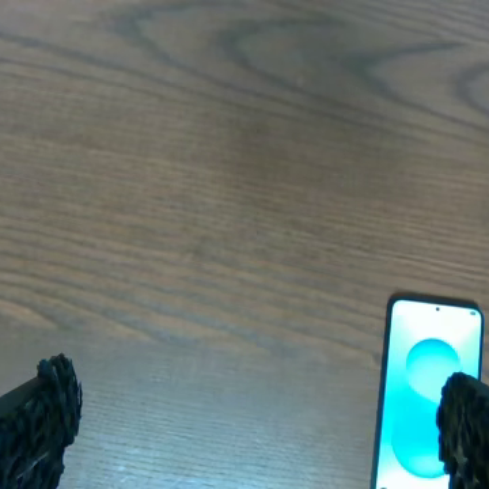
Guess how far the phone is from the lens.
[A] 0.629 m
[B] 0.343 m
[C] 1.152 m
[B]
How far should you strafe to line up with the phone?
[A] 0.136 m left
[B] 0.136 m right
[B]
